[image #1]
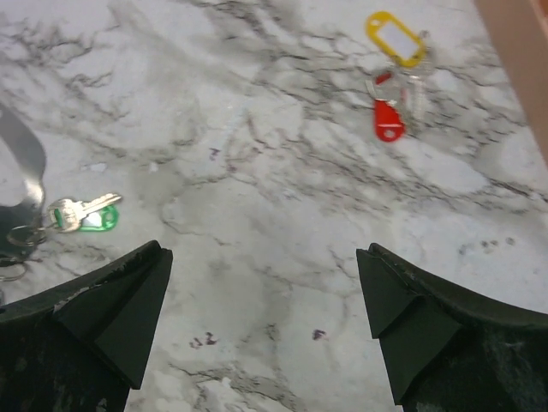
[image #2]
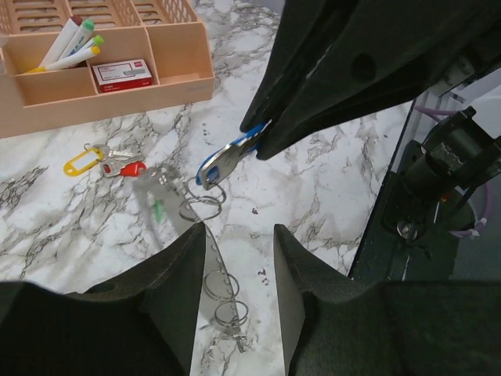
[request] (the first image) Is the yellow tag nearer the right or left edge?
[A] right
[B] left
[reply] [A]
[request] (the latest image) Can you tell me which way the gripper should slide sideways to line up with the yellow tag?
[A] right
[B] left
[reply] [B]
